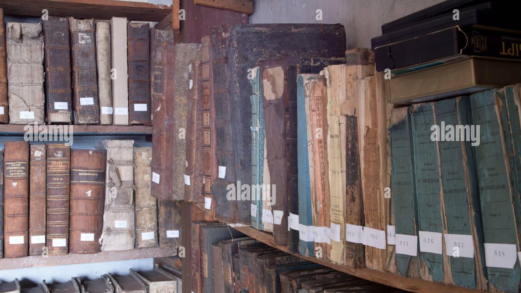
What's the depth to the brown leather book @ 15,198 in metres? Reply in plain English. Its depth is about 1.77 metres.
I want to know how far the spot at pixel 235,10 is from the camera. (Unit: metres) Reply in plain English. Somewhere near 1.79 metres.
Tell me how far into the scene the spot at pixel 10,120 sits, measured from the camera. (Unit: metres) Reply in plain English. Close to 1.76 metres.
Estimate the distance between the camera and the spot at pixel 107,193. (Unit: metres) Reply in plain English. Estimated at 1.82 metres.
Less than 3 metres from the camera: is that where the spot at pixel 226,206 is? Yes.
